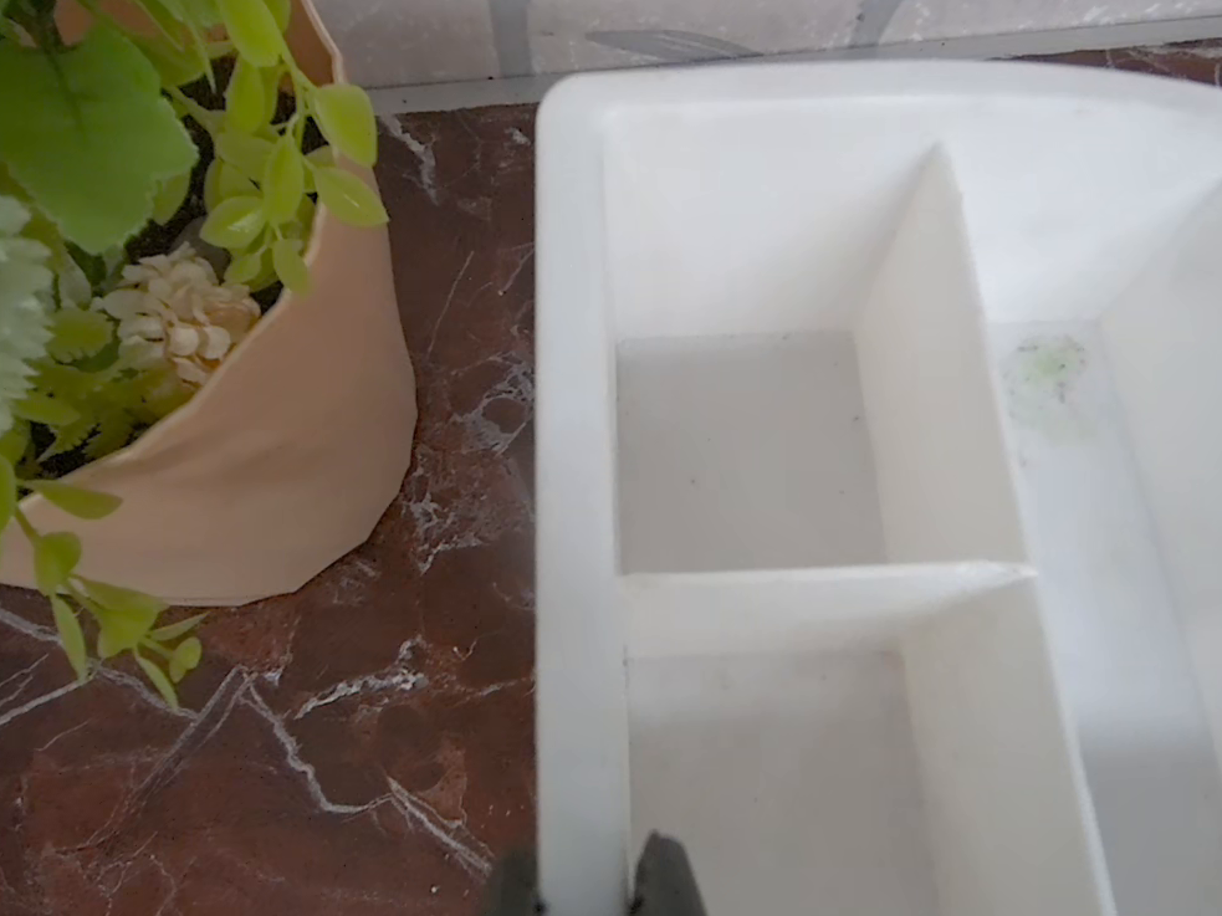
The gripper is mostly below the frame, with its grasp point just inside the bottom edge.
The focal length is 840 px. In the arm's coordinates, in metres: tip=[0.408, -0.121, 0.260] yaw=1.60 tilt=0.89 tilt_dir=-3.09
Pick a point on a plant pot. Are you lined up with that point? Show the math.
Plant pot: at (256, 485)
Going straight down, the gripper lands at: (597, 888)
Error right in the picture ≈ -0.103 m
Error up in the picture ≈ 0.091 m
Picture right, in the arm's axes = (cos(yaw), sin(yaw)) = (cos(1.60), sin(1.60)) = (-0.029, 1.000)
Picture up, in the arm's axes = (-sin(yaw), cos(yaw)) = (-1.000, -0.029)
Move = error right × picture right + error up × picture up = -0.103 × (-0.029, 1.000) + 0.091 × (-1.000, -0.029) = (-0.088, -0.106) m
New position = tip + move = (0.408, -0.121) + (-0.088, -0.106) = (0.320, -0.227) m
Length of the move = √((-0.088)² + (-0.106)²) = 0.138 m
Lined up (within 0.02 m)? 0.138 ≥ 0.02, so no
